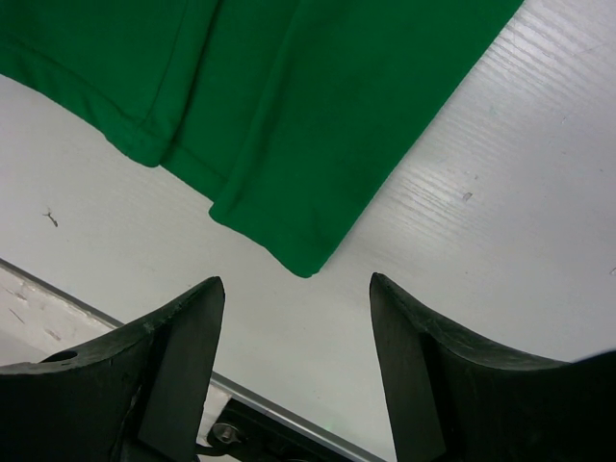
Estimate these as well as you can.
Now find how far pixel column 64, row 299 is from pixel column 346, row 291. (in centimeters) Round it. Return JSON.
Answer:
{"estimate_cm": 25}
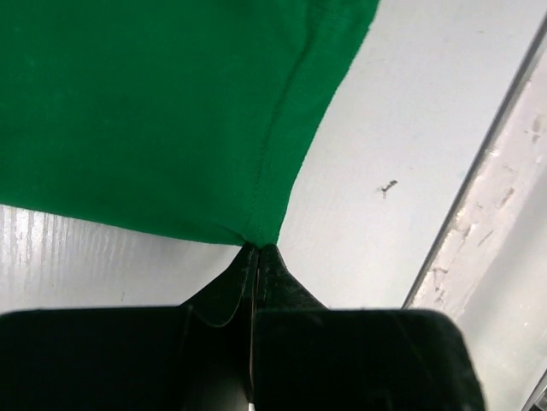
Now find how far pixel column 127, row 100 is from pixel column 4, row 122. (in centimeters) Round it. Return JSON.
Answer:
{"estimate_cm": 4}
